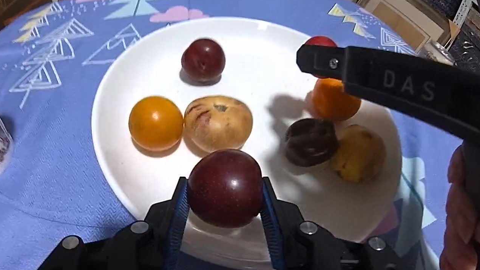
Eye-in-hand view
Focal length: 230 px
<question>Would pushing the tan fruit at column 359, row 153 to the right, as seen from the camera, move it toward the pale mottled fruit at column 218, row 123?</question>
<answer>No.</answer>
<question>Pushing the dark brown fruit at column 311, row 142 in a straight line until it touches the dark red plum at column 225, row 189: which way does the dark brown fruit at column 311, row 142 travel in the camera's view, right or left?</question>
<answer>Left.</answer>
<question>After mirroring the image horizontally, which of the two has the smaller x coordinate, the yellow-orange fruit at column 156, row 123 or the tan fruit at column 359, row 153?</question>
<answer>The tan fruit.</answer>
<question>If the camera were level and pointing due north, would the yellow-orange fruit at column 156, row 123 be toward the east or west?</question>
<answer>West.</answer>
<question>Which side of the white plate at column 135, row 180 would you tap to send it away from the middle of the picture, left or right?</question>
<answer>Right.</answer>
